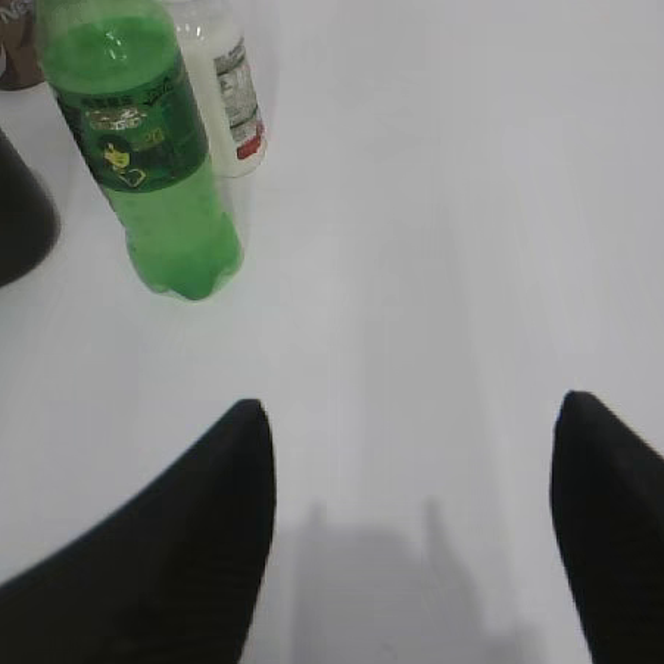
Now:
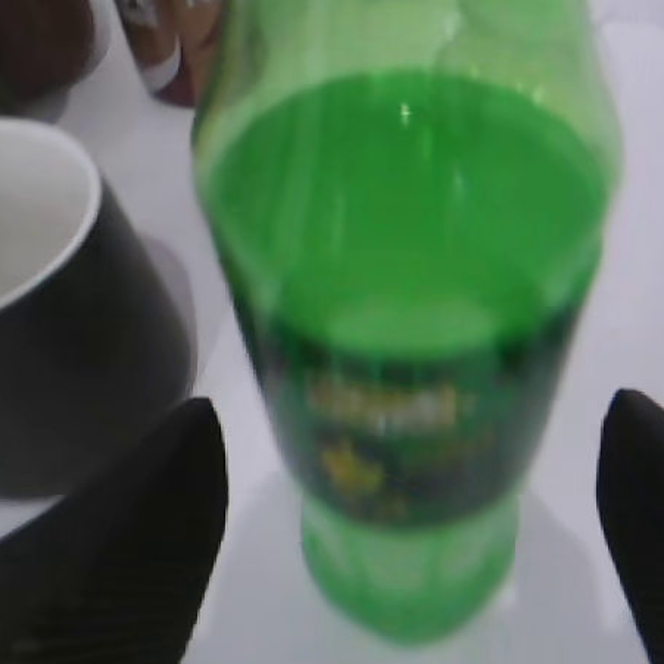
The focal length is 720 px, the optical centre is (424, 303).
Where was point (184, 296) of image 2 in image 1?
[42, 186]
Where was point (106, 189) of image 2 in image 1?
out of view
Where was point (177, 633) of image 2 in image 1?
on the gripper
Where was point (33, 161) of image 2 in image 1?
out of view
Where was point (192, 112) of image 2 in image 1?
[20, 91]
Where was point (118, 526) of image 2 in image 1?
on the gripper
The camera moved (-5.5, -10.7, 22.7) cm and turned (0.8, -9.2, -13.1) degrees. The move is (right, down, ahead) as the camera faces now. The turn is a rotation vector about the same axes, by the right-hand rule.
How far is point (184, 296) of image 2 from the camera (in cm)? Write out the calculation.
In image 1: (42, 186)
Lens distortion: small
With the camera's turn undone = (42, 186) rotated by (-0.8, 9.2, 13.1) degrees = (211, 138)
Shift in y = 138 − 296 = -158 px
Pixels from centre = 138 − 303 = -165 px
Depth = (focal length × move down − pixels from centre × move ahead) ÷ shift = (720 × (-10.7) − (-165) × 22.7) ÷ (-158) = (-7704 − (-3745.5)) ÷ (-158) = -3958.5 ÷ (-158) = 25.1 cm
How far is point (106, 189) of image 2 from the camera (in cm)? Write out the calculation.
In image 1: out of view, so can't triangulate
Depth by eye ≈ 19.2 cm
